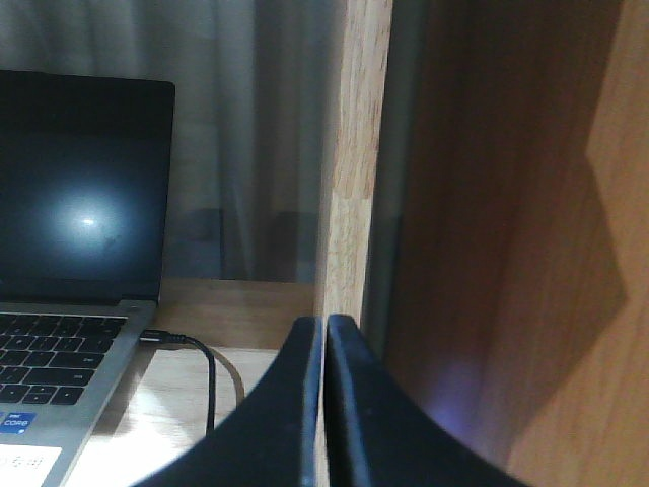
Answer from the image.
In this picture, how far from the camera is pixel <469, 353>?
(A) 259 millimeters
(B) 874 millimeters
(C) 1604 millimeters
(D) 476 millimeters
D
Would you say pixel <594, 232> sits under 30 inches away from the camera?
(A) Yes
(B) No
A
